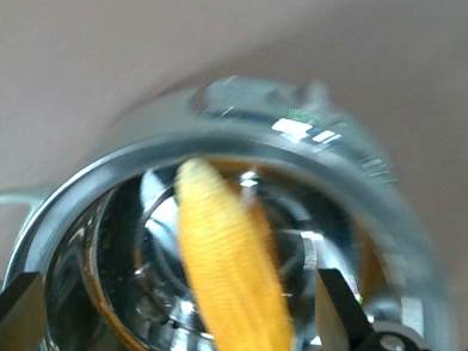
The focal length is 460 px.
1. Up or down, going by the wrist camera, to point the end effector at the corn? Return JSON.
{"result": "down"}
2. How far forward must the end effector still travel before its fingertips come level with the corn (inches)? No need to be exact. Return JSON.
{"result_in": 4}
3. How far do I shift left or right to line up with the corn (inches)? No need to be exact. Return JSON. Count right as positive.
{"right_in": 1}
